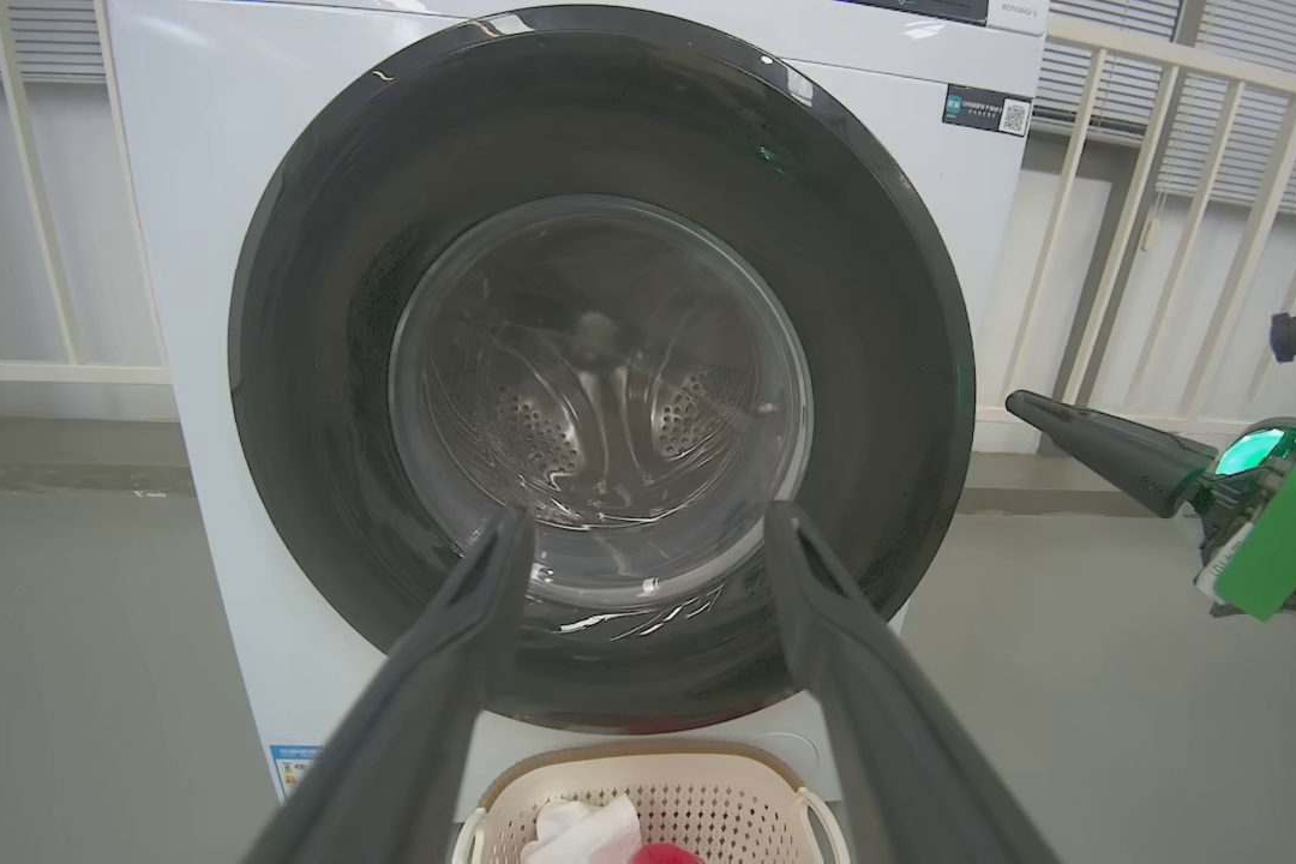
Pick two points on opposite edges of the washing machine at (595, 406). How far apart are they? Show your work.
True size ≈ 56.1 cm
Endpoints: (178, 406), (972, 406)
Size in pixels = 972 - 178 = 794 px
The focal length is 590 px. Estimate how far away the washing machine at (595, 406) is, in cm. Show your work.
Distance from the camera = focal length × true size / size in pixels = 590 × 56.1 / 794 = 41.7 cm
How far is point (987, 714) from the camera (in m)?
0.868
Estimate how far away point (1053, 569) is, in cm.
133.7
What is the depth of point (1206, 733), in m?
0.902
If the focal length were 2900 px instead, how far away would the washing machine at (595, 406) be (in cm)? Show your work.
Distance from the camera = focal length × true size / size in pixels = 2900 × 56.1 / 794 = 204.9 cm
